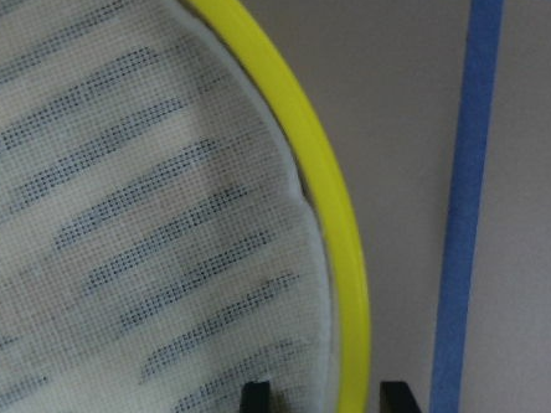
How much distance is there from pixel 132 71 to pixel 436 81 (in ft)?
0.29

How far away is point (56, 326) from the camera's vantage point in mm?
157

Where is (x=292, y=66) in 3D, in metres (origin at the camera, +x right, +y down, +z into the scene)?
(0.005, -0.042, 0.170)

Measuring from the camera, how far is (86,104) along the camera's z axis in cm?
15.0

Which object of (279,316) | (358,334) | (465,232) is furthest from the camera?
(465,232)

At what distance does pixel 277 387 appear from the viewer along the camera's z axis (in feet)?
0.53

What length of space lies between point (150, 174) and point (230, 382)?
0.06 m

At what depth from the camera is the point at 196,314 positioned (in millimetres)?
159

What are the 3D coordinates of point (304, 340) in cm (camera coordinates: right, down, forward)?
(0.8, 3.7, 15.9)

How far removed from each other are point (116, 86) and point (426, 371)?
12.8 cm

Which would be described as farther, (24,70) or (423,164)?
(423,164)

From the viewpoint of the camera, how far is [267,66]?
127mm

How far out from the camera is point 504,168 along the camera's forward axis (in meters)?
0.18

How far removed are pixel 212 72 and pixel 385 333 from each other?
9.7 cm

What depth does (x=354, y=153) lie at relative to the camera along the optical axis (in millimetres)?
174

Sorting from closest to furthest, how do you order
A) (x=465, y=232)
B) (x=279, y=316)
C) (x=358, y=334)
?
(x=358, y=334) → (x=279, y=316) → (x=465, y=232)

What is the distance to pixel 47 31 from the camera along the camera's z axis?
0.15m

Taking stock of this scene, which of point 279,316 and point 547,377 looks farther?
point 547,377

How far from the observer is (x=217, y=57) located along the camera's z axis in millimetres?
150

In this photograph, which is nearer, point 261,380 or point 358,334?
point 358,334

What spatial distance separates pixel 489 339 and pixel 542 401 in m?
0.03

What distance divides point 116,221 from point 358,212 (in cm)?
7.2

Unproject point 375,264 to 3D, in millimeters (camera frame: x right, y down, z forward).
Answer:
(31, 18, 179)
